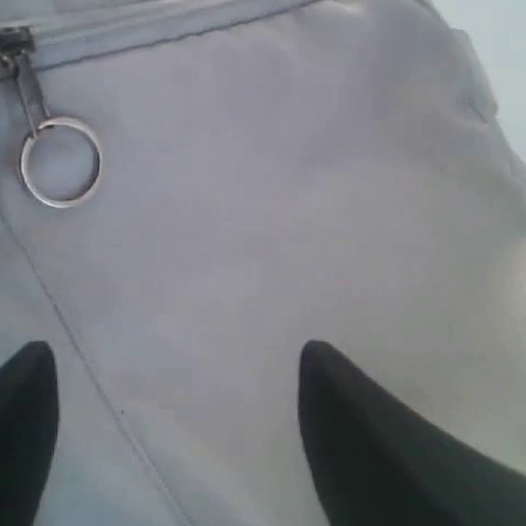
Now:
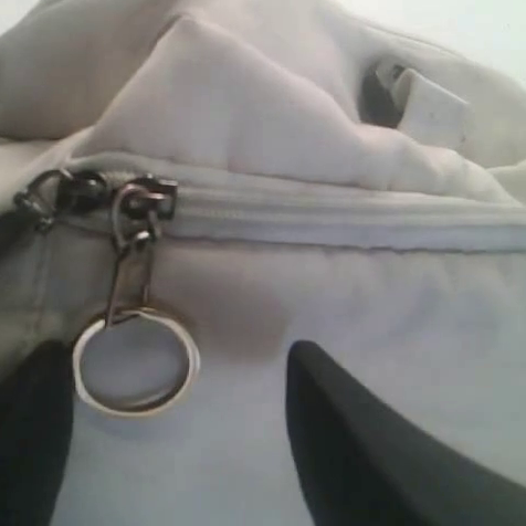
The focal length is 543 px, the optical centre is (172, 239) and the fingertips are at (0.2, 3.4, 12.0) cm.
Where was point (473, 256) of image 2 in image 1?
[251, 24]
